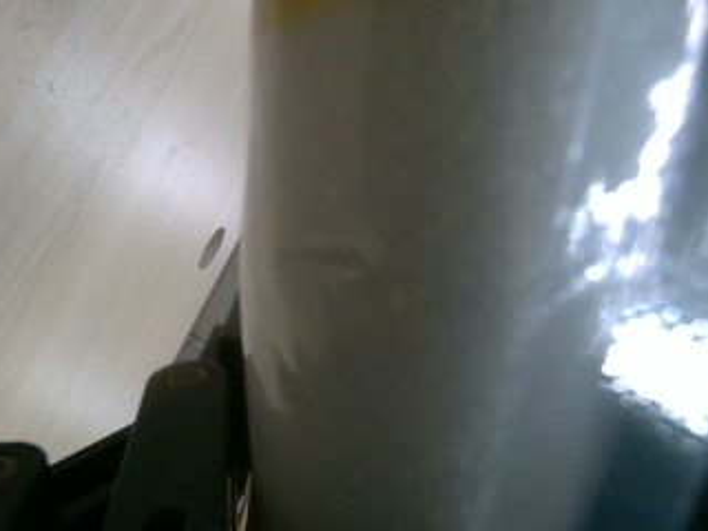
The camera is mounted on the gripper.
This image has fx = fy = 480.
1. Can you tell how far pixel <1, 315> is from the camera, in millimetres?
226
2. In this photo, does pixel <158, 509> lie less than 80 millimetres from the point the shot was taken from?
yes
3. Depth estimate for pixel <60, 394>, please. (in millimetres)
338
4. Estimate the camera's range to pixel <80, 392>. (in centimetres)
37
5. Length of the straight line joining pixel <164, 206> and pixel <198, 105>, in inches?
3
